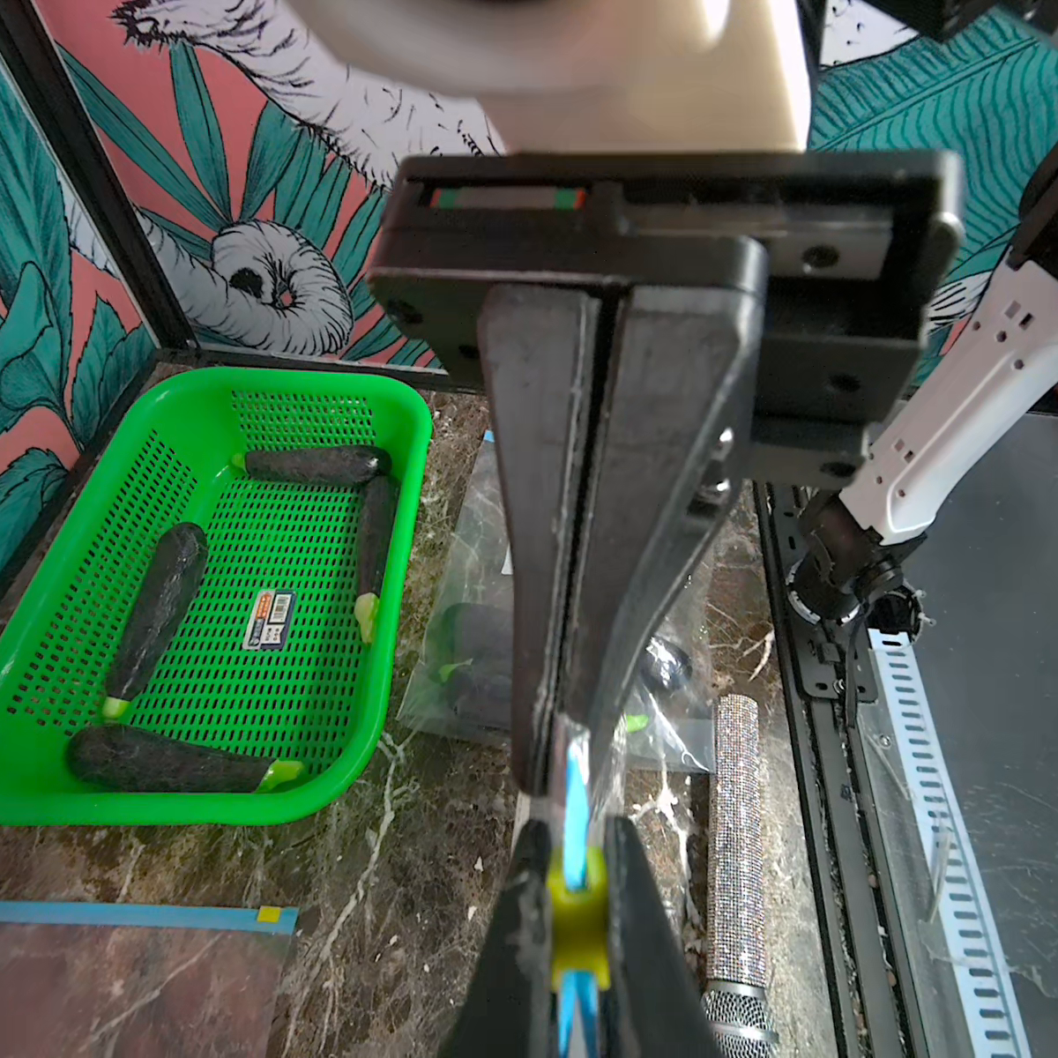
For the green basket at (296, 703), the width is 27.2cm.
